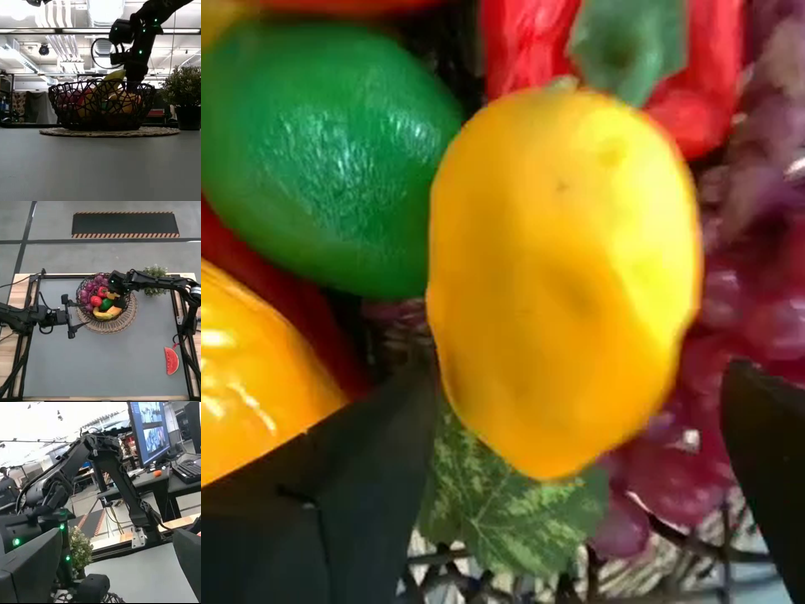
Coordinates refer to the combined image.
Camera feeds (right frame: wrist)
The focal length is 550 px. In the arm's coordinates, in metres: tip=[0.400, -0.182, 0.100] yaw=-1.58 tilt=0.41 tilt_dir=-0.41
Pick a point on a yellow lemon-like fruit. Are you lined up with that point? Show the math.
Yellow lemon-like fruit: pixel (558, 275)
Going straight down, the gripper lands at: (590, 391)
Offset right in the picture ≈ -0.009 m
Offset up in the picture ≈ 0.022 m
Picture right, in the arm's axes = (cos(yaw), sin(yaw)) = (cos(-1.58), sin(-1.58)) = (-0.009, -1.000)
Picture up, in the arm's axes = (-sin(yaw), cos(yaw)) = (1.000, -0.009)
Move = offset right · picture right + offset up · picture up = -0.009 · (-0.009, -1.000) + 0.022 · (1.000, -0.009) = (0.022, 0.009) m
New position = tip + move = (0.400, -0.182) + (0.022, 0.009) = (0.422, -0.173) m
Distance to move = √(0.022² + 0.009²) = 0.024 m
Lined up (within 0.02 m)? 0.024 ≥ 0.02, so no
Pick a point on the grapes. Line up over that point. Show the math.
Grapes: pixel (794, 303)
Going straight down, the gripper lands at: (590, 391)
Offset right in the picture ≈ 0.047 m
Offset up in the picture ≈ 0.017 m
Picture right, in the arm's axes = (cos(yaw), sin(yaw)) = (cos(-1.58), sin(-1.58)) = (-0.009, -1.000)
Picture up, in the arm's axes = (-sin(yaw), cos(yaw)) = (1.000, -0.009)
Move = offset right · picture right + offset up · picture up = 0.047 · (-0.009, -1.000) + 0.017 · (1.000, -0.009) = (0.017, -0.047) m
New position = tip + move = (0.400, -0.182) + (0.017, -0.047) = (0.417, -0.229) m
Distance to move = √(0.017² + (-0.047)²) = 0.050 m
Lined up already (within 0.02 m)? 0.050 ≥ 0.02, so no
